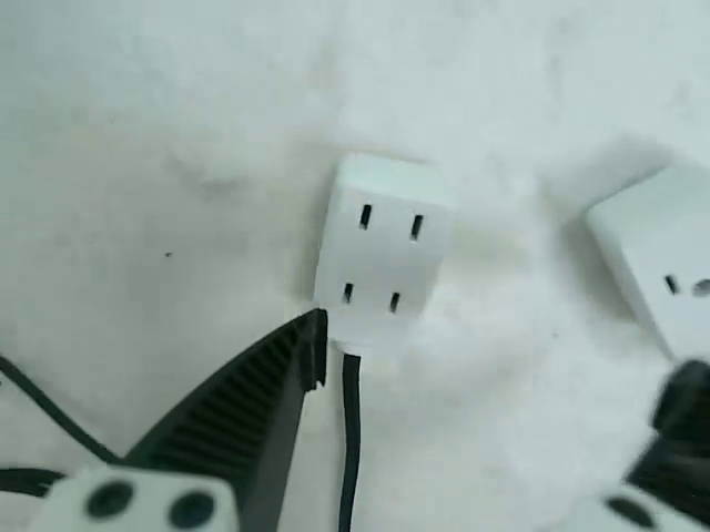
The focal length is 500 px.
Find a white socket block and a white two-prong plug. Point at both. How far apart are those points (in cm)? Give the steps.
White socket block: at (651, 229), depth: about 12.9 cm
White two-prong plug: at (391, 210), depth: about 13.3 cm
Offset across the image: about 6.7 cm
Depth offset = 13.3 - 12.9 = 0.4 cm
Distance = sqrt(offset across the image^2 + depth offset^2) = sqrt(6.7^2 + 0.4^2) = 6.7 cm
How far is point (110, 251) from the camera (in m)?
0.161
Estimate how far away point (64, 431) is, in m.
0.197
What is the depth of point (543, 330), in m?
0.158
